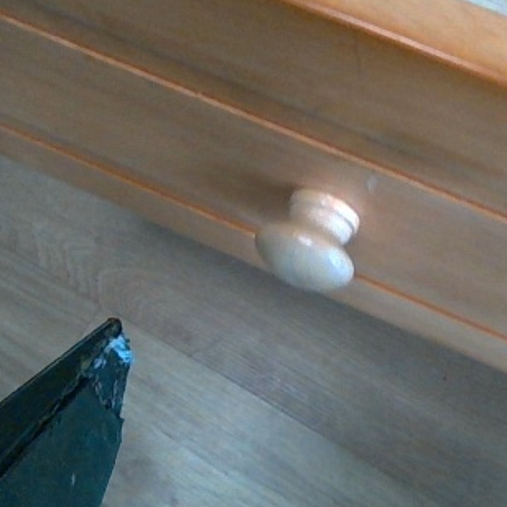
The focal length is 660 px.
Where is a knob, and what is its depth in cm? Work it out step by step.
Position in the image: (302, 247)
Endpoints: (284, 279), (349, 205)
Apparent span = √((349 - 284)² + (279 - 205)²) = 98 px
Physical span ≈ 2.4 cm
Depth = focal length · physical span / apparent span = 660 · 2.4 / 98 = 16.2 cm
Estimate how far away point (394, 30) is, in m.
0.104
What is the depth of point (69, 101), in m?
0.173
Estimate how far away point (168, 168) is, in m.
0.185
